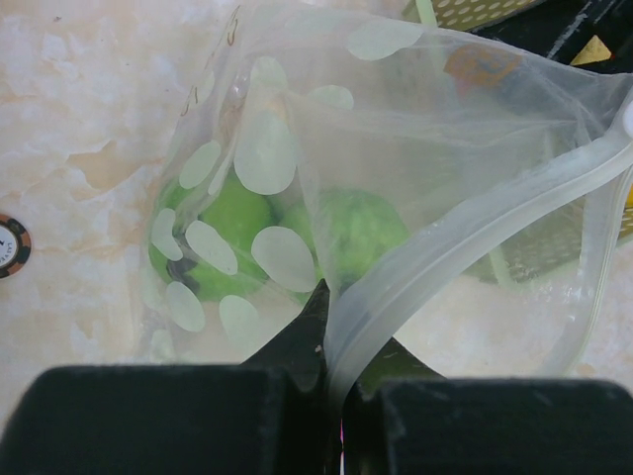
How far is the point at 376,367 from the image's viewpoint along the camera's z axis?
7.7cm

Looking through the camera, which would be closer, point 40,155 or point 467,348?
point 40,155

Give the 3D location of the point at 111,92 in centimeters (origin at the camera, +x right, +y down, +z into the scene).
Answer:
(-13.4, -9.5, 28.4)

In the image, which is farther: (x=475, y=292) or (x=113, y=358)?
(x=475, y=292)

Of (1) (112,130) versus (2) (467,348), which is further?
(2) (467,348)

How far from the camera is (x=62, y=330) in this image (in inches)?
10.74

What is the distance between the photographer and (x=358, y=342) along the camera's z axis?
0.090 metres

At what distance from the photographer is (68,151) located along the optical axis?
0.907 feet

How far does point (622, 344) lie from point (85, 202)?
48.7cm

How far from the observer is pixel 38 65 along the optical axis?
0.896ft

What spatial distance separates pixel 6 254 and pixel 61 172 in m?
0.059

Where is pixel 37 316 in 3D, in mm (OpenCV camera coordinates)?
(-171, 48, 269)

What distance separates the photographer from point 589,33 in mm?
202

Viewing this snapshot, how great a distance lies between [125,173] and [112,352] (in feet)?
0.382

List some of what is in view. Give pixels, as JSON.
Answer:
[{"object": "clear dotted zip-top bag", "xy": [308, 169]}, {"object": "green toy fruit", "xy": [355, 232]}]

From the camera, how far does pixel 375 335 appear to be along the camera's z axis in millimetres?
93

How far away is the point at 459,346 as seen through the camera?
35.4cm

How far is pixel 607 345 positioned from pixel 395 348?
0.422 metres
